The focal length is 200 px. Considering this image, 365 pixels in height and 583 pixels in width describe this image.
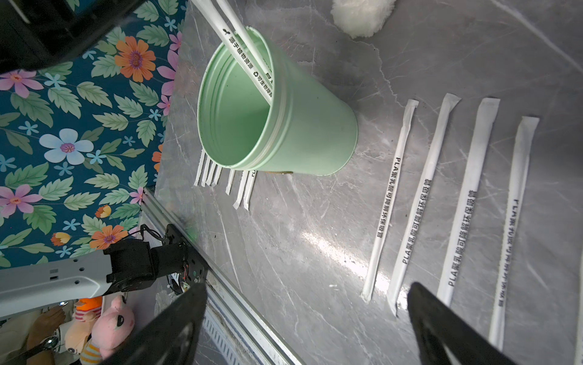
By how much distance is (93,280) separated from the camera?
0.346 metres

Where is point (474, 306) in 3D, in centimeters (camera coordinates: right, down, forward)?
(16.5, 11.3, 19.3)

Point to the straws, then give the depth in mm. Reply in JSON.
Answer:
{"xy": [424, 202], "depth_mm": 218}

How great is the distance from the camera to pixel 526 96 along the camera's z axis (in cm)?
17.8

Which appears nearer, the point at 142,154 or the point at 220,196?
the point at 220,196

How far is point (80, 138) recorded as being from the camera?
0.541 metres

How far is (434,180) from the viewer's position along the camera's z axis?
216mm

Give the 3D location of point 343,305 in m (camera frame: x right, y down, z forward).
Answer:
(0.057, 0.156, 0.268)

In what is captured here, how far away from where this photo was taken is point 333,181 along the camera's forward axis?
0.928ft

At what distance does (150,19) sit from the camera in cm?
55.8

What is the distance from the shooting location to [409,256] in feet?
0.736

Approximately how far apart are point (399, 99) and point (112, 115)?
727mm

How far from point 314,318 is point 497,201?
0.255m

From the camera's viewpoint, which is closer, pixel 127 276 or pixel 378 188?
pixel 378 188

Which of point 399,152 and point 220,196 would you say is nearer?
point 399,152

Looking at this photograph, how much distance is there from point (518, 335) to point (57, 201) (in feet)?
3.049

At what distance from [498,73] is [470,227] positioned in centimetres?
13.6

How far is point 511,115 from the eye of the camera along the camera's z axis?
0.184 metres
